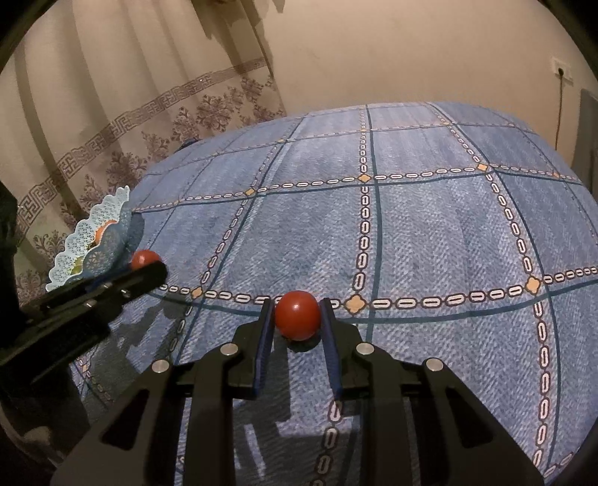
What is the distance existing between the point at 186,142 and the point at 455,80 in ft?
3.529

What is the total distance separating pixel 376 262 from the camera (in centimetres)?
14.9

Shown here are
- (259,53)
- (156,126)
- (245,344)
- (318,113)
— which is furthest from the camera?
(259,53)

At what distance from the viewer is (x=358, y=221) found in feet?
0.583

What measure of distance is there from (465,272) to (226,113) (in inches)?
31.16

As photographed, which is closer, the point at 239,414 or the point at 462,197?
the point at 239,414

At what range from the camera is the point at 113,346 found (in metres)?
0.157

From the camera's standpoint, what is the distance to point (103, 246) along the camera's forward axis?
20.0 centimetres

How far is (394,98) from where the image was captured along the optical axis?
2.618 ft

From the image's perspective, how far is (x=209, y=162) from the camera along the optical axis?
0.349 meters

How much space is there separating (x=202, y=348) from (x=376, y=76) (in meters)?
1.088

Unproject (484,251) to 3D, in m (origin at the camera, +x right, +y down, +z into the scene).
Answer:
(0.129, 0.003, 0.121)

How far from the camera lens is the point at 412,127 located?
0.852 ft

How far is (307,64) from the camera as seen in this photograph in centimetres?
79.3

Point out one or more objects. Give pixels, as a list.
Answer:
- patterned curtain [112, 131]

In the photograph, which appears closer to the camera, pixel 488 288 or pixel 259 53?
pixel 488 288

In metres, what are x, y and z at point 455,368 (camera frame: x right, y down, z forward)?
(0.083, 0.064, 0.088)

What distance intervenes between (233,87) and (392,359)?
3.451 ft
